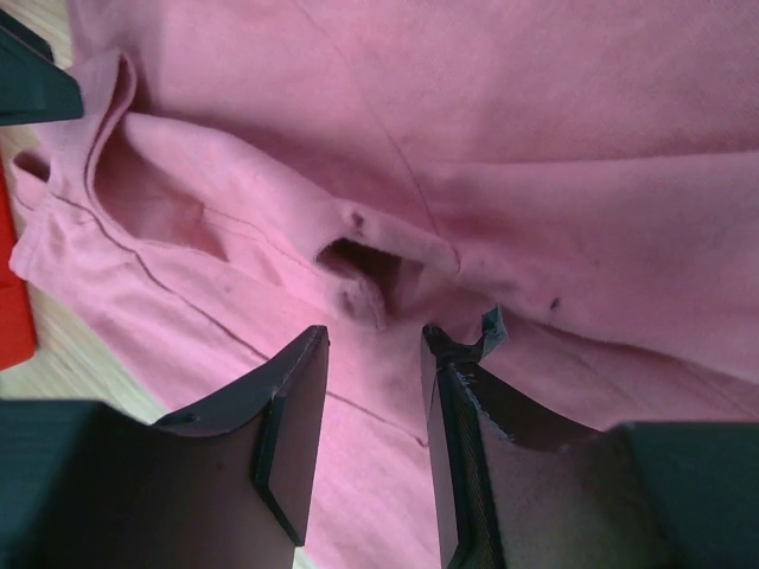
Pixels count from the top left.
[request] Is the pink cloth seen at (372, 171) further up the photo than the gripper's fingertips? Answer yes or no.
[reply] Yes.
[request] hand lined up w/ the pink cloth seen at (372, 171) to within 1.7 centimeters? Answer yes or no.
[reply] No.
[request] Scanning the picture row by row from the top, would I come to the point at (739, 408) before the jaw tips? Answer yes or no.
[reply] No.
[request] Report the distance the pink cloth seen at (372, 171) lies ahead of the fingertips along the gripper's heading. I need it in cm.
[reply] Roughly 4.1 centimeters.
